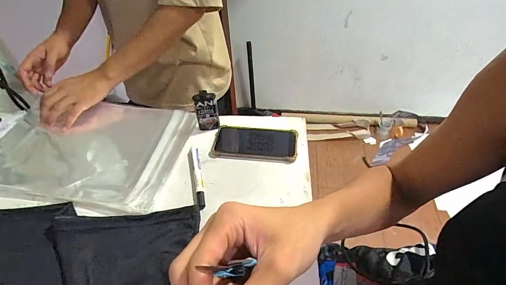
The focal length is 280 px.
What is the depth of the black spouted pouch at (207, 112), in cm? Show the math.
Edge pixels: (202, 90), (211, 130)
Actual span across the view ≈ 8.5 cm
Apparent span = sqrt((211 - 202)^2 + (130 - 90)^2) = 41 px
Distance from the camera = focal length * actual span / apparent span = 280 * 8.5 / 41 = 58.0 cm
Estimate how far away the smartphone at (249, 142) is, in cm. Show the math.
Edge pixels: (213, 141), (296, 147)
Actual span across the view ≈ 16.6 cm
Apparent span = sqrt((296 - 213)^2 + (147 - 141)^2) = 83 px
Distance from the camera = focal length * actual span / apparent span = 280 * 16.6 / 83 = 56.0 cm
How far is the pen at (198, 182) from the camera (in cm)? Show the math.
Edge pixels: (195, 148), (201, 210)
Actual span across the view ≈ 11.5 cm
Apparent span = sqrt((201 - 195)^2 + (210 - 148)^2) = 62 px
Distance from the camera = focal length * actual span / apparent span = 280 * 11.5 / 62 = 51.9 cm
